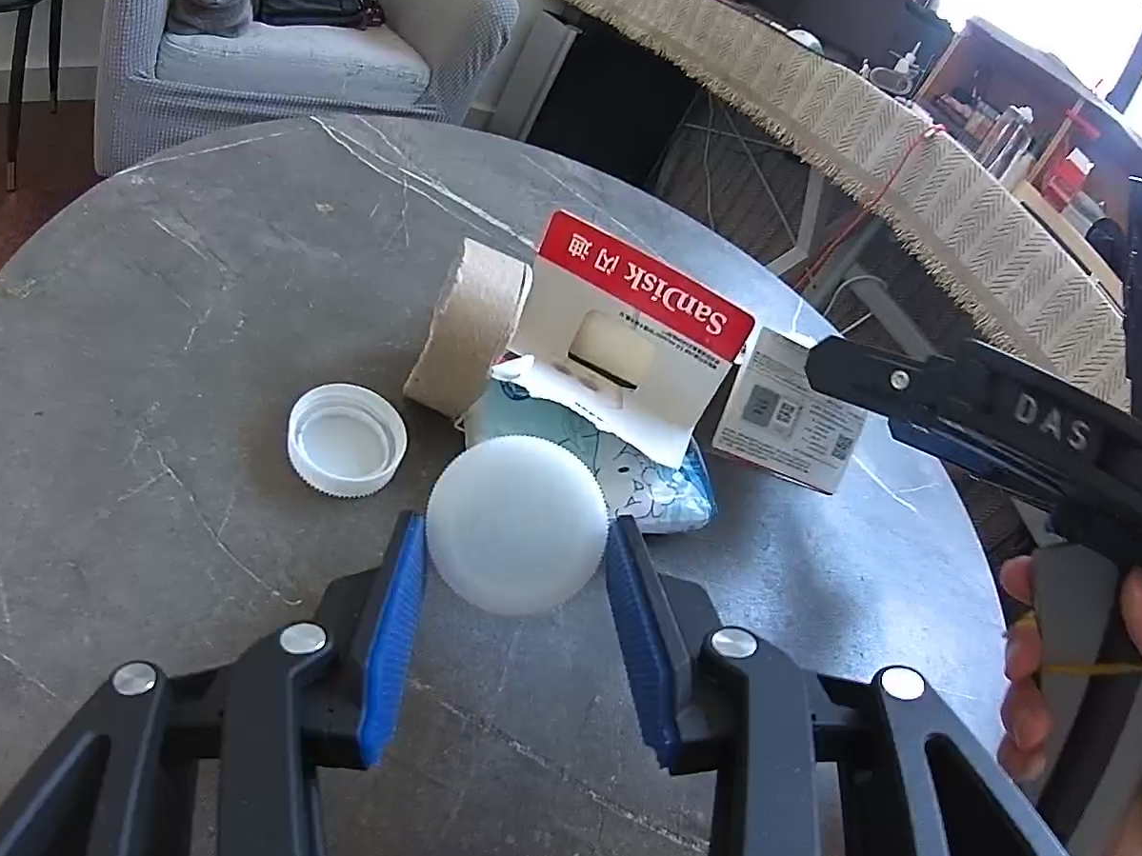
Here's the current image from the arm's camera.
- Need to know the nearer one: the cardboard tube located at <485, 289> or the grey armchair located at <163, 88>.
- the cardboard tube
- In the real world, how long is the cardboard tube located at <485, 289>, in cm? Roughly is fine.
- 5 centimetres
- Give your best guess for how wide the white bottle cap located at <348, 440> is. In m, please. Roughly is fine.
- 0.03 metres
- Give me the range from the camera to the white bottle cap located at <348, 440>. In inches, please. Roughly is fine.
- 6 inches
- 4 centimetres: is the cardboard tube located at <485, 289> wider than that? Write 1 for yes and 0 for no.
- 0
